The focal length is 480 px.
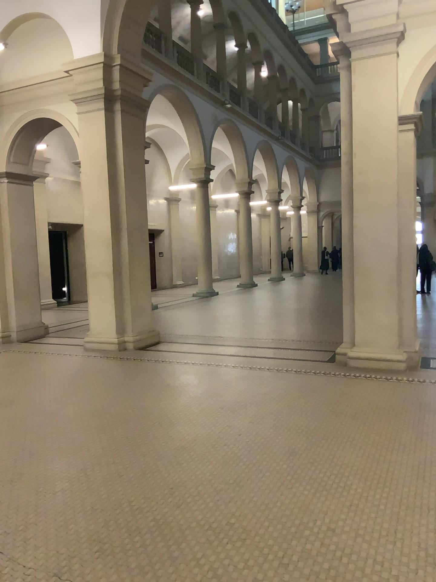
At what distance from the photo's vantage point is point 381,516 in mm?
2787

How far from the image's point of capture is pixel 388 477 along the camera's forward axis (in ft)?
10.6

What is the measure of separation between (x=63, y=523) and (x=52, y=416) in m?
1.94

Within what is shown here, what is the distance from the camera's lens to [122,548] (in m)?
2.58

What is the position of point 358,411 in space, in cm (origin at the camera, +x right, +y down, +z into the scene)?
(133, 119, 450)

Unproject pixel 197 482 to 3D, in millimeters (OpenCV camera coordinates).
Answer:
(-132, 1339, 3268)

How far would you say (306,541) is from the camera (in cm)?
257

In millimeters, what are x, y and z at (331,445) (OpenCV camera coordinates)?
(901, 1266, 3787)

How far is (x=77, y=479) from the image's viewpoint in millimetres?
3354

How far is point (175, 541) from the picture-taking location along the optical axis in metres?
2.62

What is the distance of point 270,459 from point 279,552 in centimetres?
110

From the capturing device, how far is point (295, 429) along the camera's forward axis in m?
4.14

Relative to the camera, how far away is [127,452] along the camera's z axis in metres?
3.79

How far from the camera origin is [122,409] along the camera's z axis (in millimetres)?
4797
